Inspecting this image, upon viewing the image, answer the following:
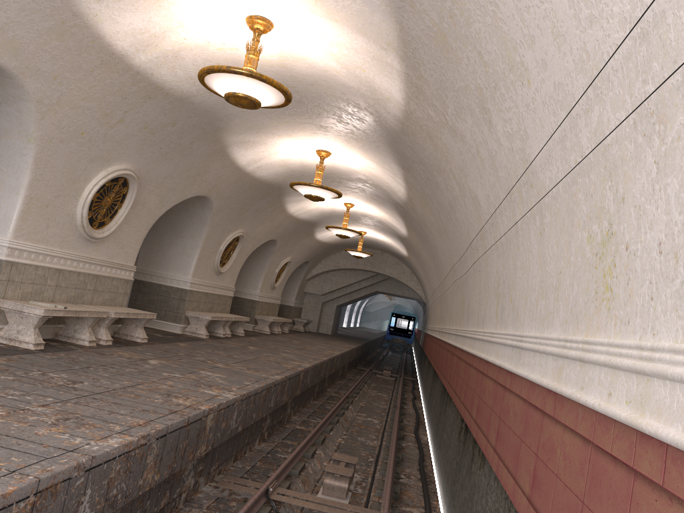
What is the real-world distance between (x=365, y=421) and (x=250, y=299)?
7.05 metres

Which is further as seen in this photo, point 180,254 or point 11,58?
point 180,254

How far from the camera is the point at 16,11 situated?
5384 mm

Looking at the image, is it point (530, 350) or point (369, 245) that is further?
point (369, 245)

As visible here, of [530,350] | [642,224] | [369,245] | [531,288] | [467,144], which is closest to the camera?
[642,224]

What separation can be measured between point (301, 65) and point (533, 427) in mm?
5473

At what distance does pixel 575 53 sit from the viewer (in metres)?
2.44

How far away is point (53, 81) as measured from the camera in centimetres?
642

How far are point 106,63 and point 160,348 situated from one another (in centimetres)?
471

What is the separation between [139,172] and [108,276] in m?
1.78

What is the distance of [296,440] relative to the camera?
376 inches

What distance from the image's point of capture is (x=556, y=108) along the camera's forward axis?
283 centimetres

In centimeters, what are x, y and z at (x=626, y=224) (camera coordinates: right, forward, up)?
(100, 207, 11)

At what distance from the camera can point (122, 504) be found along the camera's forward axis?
4122 millimetres

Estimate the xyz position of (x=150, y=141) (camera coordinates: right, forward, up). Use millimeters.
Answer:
(-2808, 8693, 1681)

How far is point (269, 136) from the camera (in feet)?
33.7

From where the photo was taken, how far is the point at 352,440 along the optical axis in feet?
35.9

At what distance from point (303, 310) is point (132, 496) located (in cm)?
2275

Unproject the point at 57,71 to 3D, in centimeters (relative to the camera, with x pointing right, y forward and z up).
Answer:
(-305, 633, 197)

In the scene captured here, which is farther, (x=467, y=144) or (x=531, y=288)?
(x=467, y=144)

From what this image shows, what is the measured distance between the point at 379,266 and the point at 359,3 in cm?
2032

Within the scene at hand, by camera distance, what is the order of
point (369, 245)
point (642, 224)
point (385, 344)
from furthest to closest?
point (385, 344)
point (369, 245)
point (642, 224)

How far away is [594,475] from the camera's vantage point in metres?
2.08
